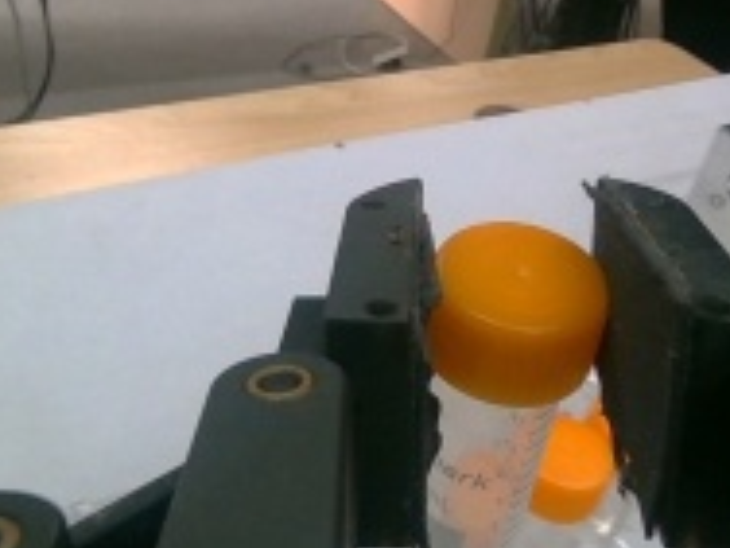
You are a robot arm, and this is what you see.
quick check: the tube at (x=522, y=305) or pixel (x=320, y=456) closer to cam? Pixel (x=320, y=456).
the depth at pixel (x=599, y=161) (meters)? Roughly 0.513 meters.
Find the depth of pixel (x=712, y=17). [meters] Roughly 1.424 meters.
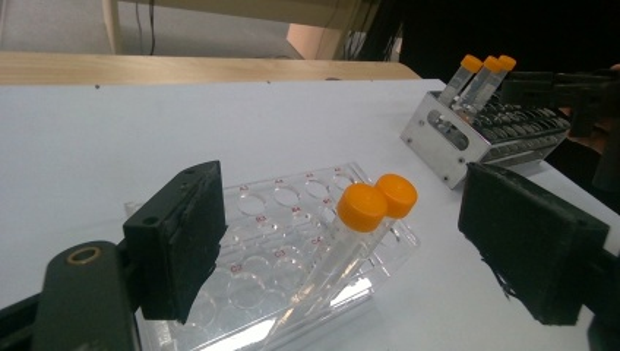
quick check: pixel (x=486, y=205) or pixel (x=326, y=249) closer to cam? Pixel (x=486, y=205).
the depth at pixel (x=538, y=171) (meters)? Roughly 0.486 meters.
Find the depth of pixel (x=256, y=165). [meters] Roughly 0.313 meters.
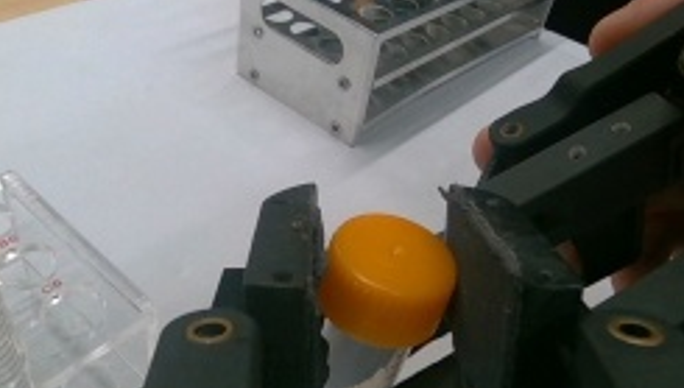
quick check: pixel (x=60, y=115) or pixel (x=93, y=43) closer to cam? Pixel (x=60, y=115).
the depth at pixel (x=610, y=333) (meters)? Roughly 0.070 meters.
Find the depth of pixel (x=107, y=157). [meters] Roughly 0.322 meters.
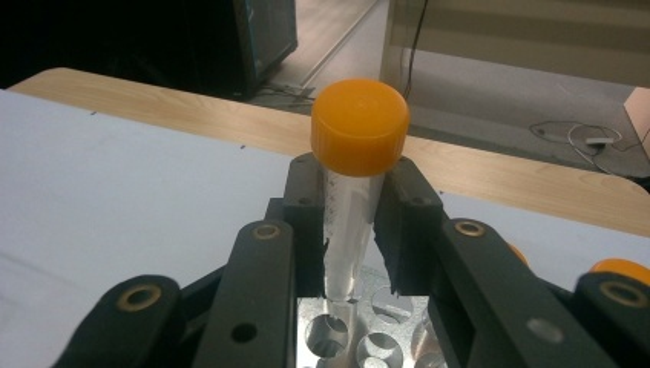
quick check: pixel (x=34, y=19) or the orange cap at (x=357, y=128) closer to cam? The orange cap at (x=357, y=128).
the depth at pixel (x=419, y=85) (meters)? Roughly 1.818 meters.
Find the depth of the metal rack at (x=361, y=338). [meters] Roughly 0.133 meters.
